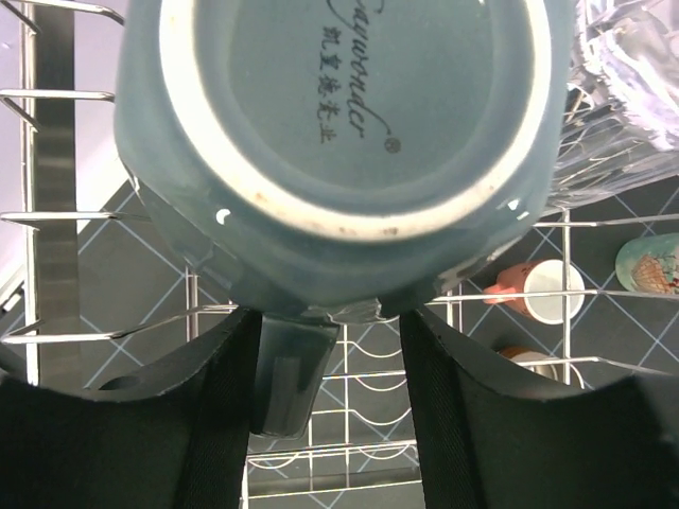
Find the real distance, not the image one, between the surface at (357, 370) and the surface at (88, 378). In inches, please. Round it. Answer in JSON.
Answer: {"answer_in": 12}
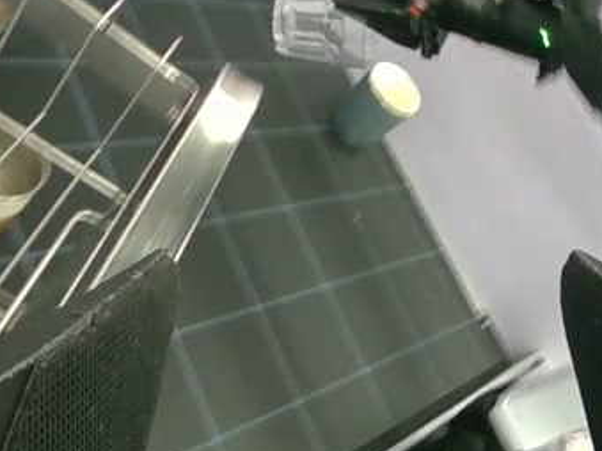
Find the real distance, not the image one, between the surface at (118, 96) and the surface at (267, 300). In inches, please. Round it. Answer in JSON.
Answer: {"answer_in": 11}
